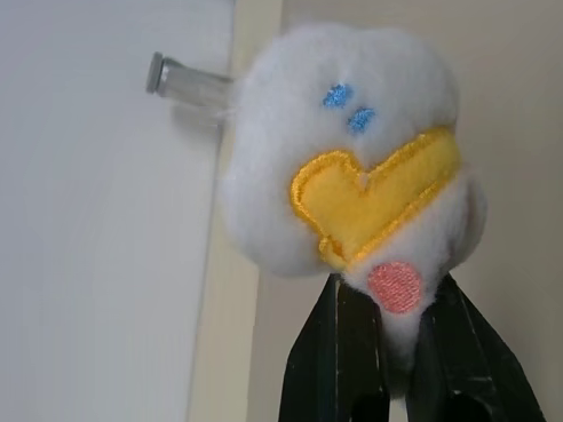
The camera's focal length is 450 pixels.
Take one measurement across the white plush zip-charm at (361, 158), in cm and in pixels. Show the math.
Real size ≈ 4.6 cm
Endpoints: (299, 273), (424, 44)
Size in pixels = √((424 - 299)² + (273 - 44)²) = 261 px
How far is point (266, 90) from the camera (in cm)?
7.4
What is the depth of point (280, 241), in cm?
7.5
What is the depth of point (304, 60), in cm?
7.3
